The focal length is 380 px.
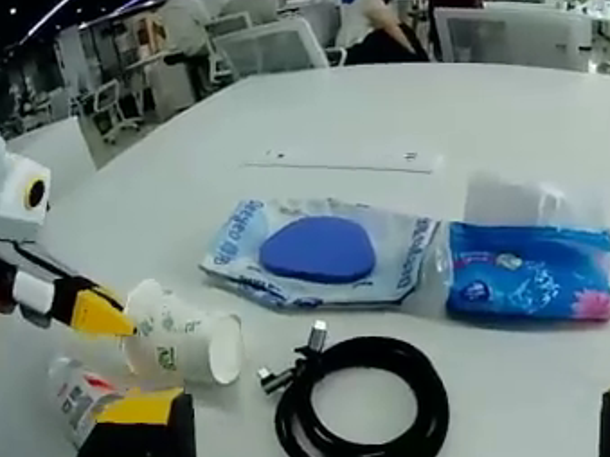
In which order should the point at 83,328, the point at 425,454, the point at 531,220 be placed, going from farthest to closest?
1. the point at 531,220
2. the point at 83,328
3. the point at 425,454

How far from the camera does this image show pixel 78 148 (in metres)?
1.97

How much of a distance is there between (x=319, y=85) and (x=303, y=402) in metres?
0.84

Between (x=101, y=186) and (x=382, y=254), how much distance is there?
63.9 centimetres

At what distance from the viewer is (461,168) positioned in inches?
17.75

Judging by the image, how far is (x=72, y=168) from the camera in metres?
1.96

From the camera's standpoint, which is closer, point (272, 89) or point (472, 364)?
point (472, 364)

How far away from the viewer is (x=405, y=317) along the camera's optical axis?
0.943 feet

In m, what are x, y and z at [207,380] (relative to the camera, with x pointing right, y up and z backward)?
(-0.075, -0.108, -0.257)

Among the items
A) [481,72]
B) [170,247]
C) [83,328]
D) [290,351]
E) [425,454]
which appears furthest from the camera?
[481,72]

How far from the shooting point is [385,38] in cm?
242.2

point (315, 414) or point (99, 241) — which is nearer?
point (315, 414)

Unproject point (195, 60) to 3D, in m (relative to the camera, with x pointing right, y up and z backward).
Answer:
(-1.144, 1.614, -3.387)

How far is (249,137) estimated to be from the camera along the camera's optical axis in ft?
2.32

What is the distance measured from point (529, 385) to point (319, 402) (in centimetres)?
14.5

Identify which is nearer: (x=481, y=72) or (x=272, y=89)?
(x=481, y=72)

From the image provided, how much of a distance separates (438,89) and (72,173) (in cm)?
208.8

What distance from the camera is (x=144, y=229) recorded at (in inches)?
20.26

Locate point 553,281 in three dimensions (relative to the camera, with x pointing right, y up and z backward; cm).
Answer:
(18.3, -4.1, -23.9)

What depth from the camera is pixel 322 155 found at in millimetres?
564

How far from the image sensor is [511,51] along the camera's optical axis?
927mm

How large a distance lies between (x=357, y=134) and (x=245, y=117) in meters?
0.32

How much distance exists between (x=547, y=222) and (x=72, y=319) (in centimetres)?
35.3
